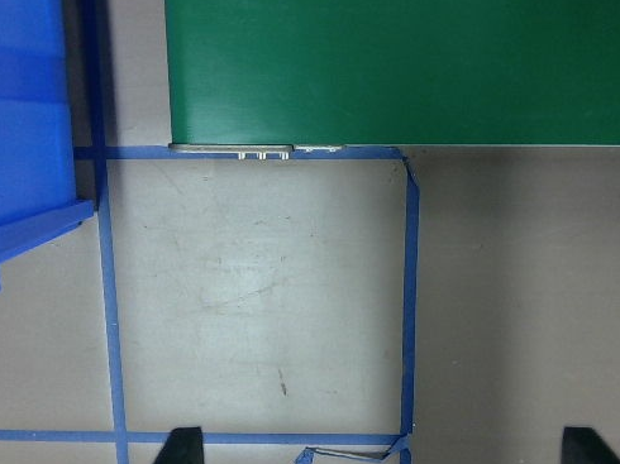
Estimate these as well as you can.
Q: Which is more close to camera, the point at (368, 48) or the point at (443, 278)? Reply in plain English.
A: Between the point at (443, 278) and the point at (368, 48), the nearer to the camera turns out to be the point at (368, 48).
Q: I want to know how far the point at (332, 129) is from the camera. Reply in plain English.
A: Judging by eye, the point at (332, 129) is 37.1 cm from the camera.
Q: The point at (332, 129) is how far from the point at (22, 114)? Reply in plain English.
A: From the point at (22, 114) to the point at (332, 129) it is 19.7 cm.
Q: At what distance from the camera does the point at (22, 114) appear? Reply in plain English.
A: The estimated depth of the point at (22, 114) from the camera is 38.2 cm.
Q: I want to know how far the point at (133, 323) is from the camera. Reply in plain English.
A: The depth at the point at (133, 323) is 48.4 cm.
